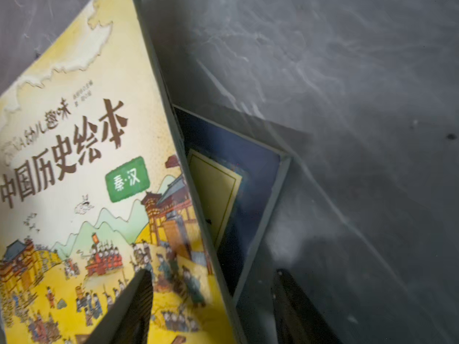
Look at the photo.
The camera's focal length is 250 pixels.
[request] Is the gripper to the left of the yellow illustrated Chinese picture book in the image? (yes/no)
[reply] No.
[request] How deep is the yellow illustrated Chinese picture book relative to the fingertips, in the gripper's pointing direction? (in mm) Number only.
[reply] 40
